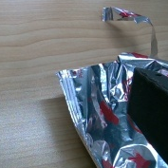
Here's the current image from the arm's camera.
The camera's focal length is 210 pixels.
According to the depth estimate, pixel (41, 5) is 21 centimetres from the camera.
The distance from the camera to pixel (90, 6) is 24 centimetres.
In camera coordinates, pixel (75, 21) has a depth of 22 centimetres.
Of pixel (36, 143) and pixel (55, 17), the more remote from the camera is pixel (55, 17).
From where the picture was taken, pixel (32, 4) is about 21 centimetres away.
